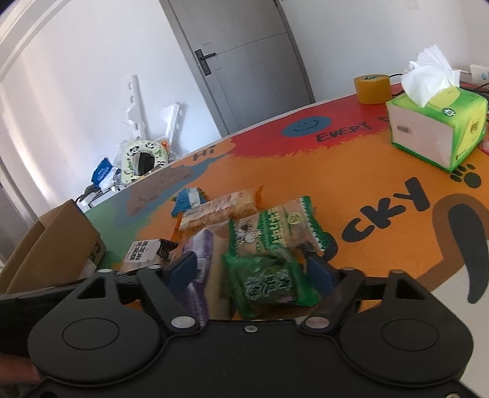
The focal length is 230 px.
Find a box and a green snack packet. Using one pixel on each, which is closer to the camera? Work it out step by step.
Box: at (440, 133), depth ≈ 16.1 cm
Green snack packet: at (269, 278), depth ≈ 13.8 cm
Compare the depths: 13.8 < 16.1
Closer to the camera: green snack packet
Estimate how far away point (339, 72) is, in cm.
115.1
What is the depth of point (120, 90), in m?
1.52
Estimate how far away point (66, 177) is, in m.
1.82
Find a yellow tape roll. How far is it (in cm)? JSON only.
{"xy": [372, 87], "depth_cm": 36.4}
